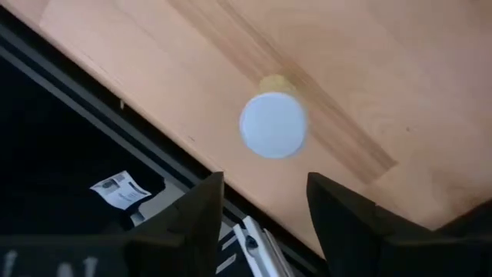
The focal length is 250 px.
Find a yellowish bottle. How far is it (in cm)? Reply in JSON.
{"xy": [274, 124], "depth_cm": 9.4}
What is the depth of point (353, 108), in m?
0.155
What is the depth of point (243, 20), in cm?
14.2
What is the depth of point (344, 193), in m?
0.083
